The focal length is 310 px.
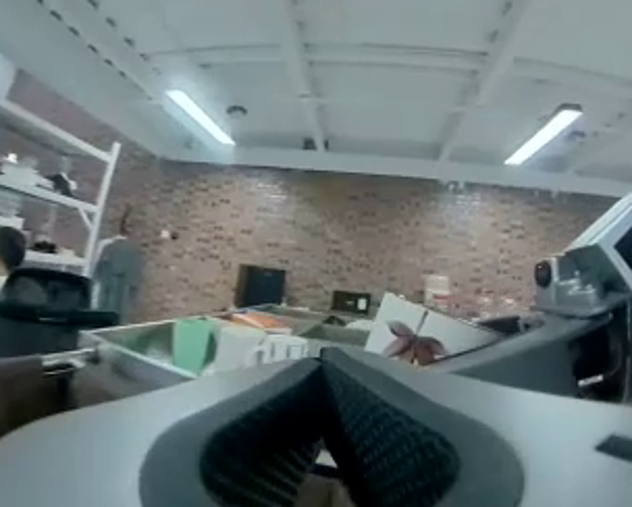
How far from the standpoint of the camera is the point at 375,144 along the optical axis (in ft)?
12.42

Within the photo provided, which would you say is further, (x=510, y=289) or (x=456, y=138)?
(x=510, y=289)

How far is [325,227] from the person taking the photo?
3773mm

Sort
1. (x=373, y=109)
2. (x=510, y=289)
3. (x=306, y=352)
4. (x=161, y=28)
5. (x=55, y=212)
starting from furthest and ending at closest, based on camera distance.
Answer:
(x=510, y=289) → (x=373, y=109) → (x=55, y=212) → (x=161, y=28) → (x=306, y=352)

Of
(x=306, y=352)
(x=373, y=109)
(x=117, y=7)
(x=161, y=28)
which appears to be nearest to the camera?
(x=306, y=352)

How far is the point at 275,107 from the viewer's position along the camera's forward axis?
125.94 inches

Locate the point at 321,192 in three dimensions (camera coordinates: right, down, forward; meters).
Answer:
(0.064, -0.755, 3.814)

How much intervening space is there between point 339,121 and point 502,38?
197.3 centimetres

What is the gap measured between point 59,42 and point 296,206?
3043 millimetres

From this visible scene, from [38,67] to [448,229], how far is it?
4.53m

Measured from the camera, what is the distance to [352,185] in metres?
3.78

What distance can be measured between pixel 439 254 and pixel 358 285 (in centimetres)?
103.4

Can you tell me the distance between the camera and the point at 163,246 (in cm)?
396.2

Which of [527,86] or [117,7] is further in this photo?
[527,86]

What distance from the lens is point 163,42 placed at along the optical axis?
2.17 meters

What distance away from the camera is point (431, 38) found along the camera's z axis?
186.8cm

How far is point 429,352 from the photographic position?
0.535 ft

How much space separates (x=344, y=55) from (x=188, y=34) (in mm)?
1295

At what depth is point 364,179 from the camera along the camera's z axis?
3774mm

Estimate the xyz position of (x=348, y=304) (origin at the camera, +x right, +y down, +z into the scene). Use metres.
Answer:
(0.327, 0.524, 3.216)

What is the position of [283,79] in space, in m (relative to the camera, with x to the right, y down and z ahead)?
(-0.310, -1.625, 2.658)

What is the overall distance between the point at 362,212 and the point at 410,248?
0.71 metres

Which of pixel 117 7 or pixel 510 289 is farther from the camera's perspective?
pixel 510 289
